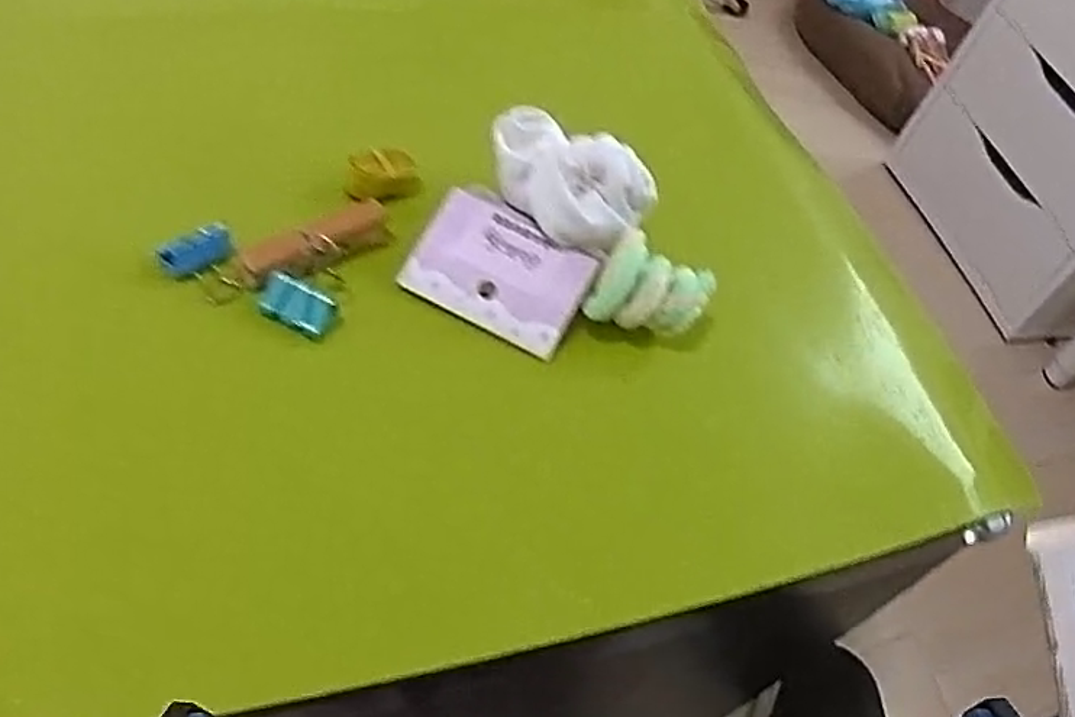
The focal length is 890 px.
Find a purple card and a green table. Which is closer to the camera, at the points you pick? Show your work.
Purple card: pixel (494, 268), depth ≈ 32.5 cm
Green table: pixel (349, 507), depth ≈ 27.3 cm
Compare the depths: 27.3 < 32.5
Closer: green table
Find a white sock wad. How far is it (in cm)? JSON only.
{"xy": [574, 174], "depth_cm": 32.4}
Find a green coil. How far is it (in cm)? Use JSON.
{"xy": [654, 283], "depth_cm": 32.8}
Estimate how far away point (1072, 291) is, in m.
1.04
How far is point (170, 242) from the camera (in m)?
0.29
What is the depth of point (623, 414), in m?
0.33
